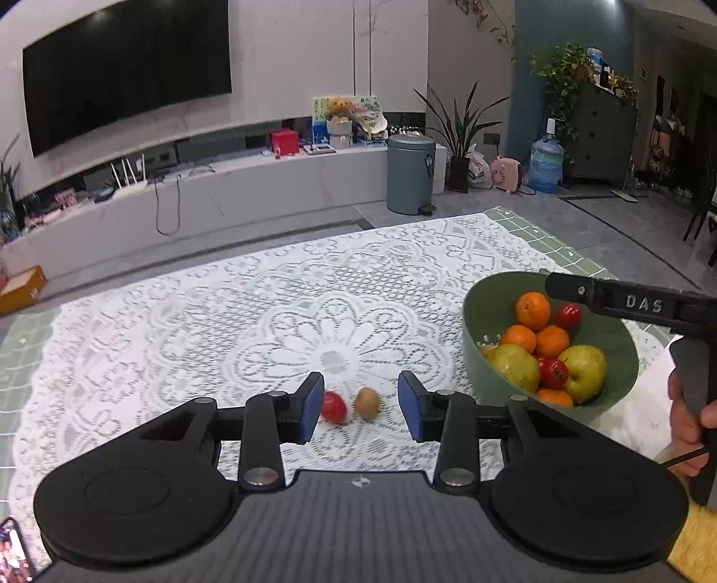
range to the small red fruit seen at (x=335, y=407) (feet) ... 1.0
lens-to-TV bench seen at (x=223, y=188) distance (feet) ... 4.9
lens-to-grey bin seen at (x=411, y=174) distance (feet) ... 5.3
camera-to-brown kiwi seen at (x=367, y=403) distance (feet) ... 1.0
